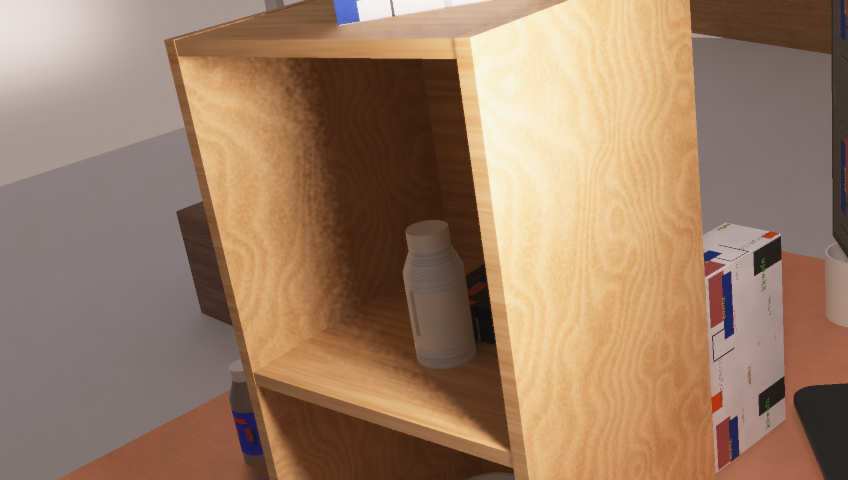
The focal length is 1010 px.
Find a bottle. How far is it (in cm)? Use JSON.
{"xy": [437, 297], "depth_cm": 69.6}
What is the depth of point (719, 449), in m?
0.979
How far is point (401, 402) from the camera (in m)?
0.681
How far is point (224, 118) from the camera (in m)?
0.706
